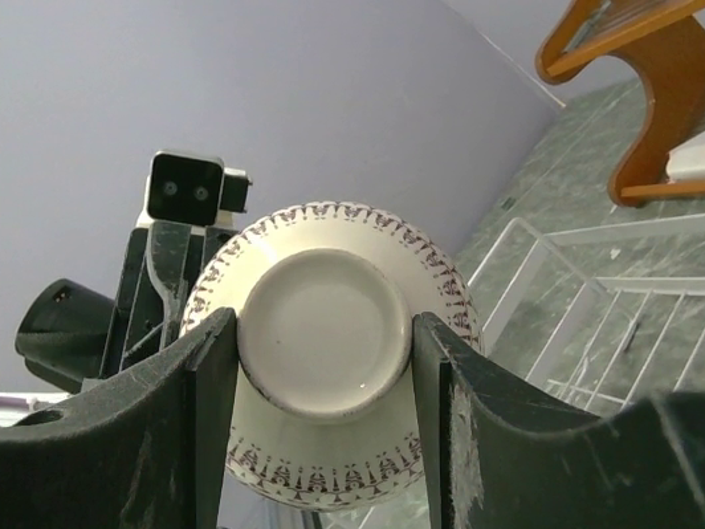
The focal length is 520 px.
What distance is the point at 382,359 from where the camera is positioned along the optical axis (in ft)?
0.465

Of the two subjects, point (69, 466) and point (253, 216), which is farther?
point (253, 216)

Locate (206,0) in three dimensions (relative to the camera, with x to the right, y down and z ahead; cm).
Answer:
(-20.9, -37.6, 73.1)

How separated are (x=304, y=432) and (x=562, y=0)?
0.681 metres

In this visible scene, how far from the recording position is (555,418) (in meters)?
0.070

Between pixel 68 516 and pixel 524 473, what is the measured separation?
0.186 feet

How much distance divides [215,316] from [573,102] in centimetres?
80.6

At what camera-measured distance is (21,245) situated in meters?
0.712

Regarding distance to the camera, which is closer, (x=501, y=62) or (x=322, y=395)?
(x=322, y=395)

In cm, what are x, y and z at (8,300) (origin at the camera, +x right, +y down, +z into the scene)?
(-47.8, 5.0, 71.5)

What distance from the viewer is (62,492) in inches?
2.52

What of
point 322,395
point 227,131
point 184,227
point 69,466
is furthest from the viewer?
point 227,131

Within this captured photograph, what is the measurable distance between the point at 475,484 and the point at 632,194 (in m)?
0.472

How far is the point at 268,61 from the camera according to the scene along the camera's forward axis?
2.484 feet

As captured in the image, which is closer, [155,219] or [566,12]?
[155,219]

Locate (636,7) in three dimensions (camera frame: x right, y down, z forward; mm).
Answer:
(226, -204, 408)

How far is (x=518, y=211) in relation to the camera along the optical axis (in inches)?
28.40

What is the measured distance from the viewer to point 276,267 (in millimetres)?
145

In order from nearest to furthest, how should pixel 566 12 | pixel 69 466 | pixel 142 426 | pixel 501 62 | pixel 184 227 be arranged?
1. pixel 69 466
2. pixel 142 426
3. pixel 184 227
4. pixel 566 12
5. pixel 501 62

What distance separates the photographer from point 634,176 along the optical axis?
498 mm

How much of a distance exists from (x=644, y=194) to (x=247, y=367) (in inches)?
17.70

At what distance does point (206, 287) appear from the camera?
0.166 metres

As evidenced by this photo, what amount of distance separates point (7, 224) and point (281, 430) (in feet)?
2.374
